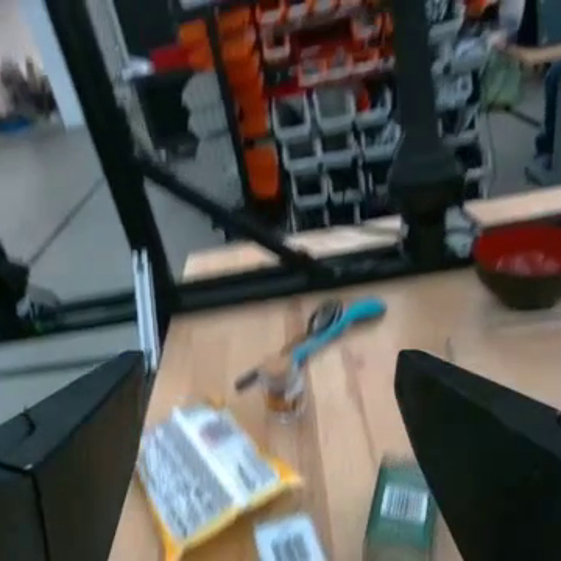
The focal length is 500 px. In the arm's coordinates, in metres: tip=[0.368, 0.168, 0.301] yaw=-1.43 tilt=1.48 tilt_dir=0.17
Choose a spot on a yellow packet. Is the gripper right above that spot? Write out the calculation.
Yellow packet: at (209, 477)
Going straight down, the gripper lands: below the image
Offset right in the image ≈ -0.093 m
Offset up in the image ≈ 0.212 m
Image right, in the arm's axes = (cos(yaw), sin(yaw)) = (cos(-1.43), sin(-1.43)) = (0.140, -0.990)
Image up, in the arm's axes = (-sin(yaw), cos(yaw)) = (0.990, 0.140)
Move = offset right · image right + offset up · image up = -0.093 · (0.140, -0.990) + 0.212 · (0.990, 0.140) = (0.197, 0.122) m
Goal = tip + move = (0.368, 0.168) + (0.197, 0.122) = (0.565, 0.290) m
Length of the move = √(0.197² + 0.122²) = 0.232 m
Lined up (within 0.02 m)? 0.232 ≥ 0.02, so no
